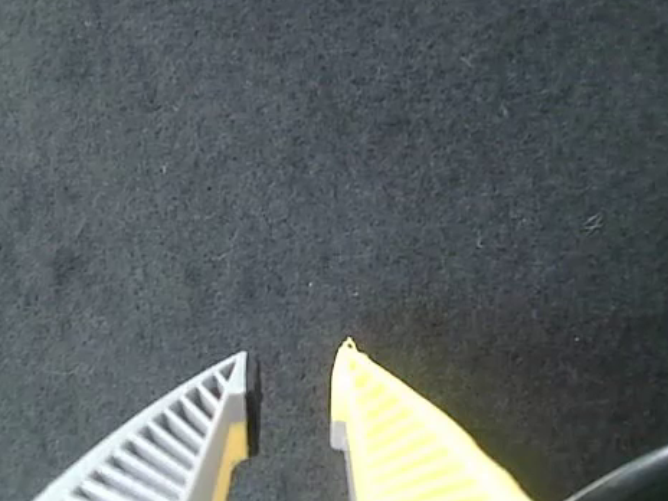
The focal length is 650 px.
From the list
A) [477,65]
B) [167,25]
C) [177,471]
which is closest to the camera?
[177,471]

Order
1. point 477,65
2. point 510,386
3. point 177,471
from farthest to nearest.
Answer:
point 477,65
point 510,386
point 177,471

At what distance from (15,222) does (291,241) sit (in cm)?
9.3

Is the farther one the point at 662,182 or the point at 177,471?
the point at 662,182

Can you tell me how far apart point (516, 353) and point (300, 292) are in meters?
0.053

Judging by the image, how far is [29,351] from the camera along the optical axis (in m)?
0.186

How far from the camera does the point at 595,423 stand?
5.54 inches

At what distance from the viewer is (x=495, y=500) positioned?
0.287 feet

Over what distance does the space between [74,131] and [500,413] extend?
148mm

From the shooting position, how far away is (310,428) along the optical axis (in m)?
0.157

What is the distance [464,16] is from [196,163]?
81 mm

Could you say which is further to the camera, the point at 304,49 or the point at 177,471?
the point at 304,49

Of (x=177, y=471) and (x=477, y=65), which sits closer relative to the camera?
(x=177, y=471)

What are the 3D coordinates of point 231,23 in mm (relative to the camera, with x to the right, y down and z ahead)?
(-30, -66, 192)

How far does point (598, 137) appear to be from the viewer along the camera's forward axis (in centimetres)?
15.5

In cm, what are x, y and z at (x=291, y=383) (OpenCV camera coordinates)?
(-1.0, 3.3, 16.1)

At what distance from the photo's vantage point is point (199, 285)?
0.175 m

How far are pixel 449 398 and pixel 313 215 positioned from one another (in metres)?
0.057

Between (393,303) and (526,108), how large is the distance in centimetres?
5.6

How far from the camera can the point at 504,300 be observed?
0.152 meters

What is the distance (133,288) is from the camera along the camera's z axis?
0.180 meters

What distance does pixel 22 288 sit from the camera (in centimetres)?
19.2

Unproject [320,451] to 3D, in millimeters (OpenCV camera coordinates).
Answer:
(-3, 48, 155)
